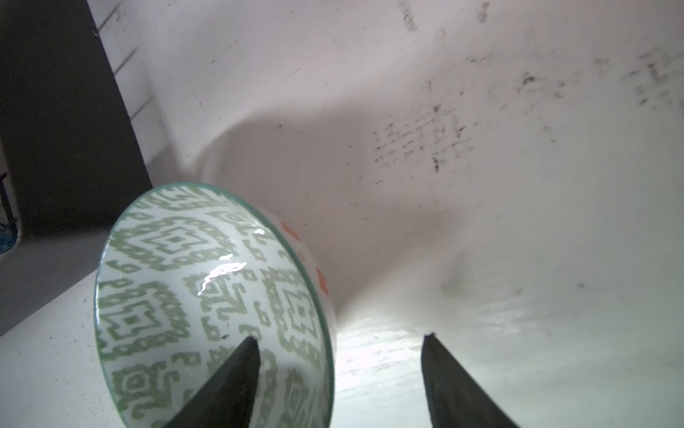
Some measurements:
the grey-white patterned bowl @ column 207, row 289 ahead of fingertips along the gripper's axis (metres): 0.046
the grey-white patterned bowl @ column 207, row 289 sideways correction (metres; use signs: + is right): -0.077
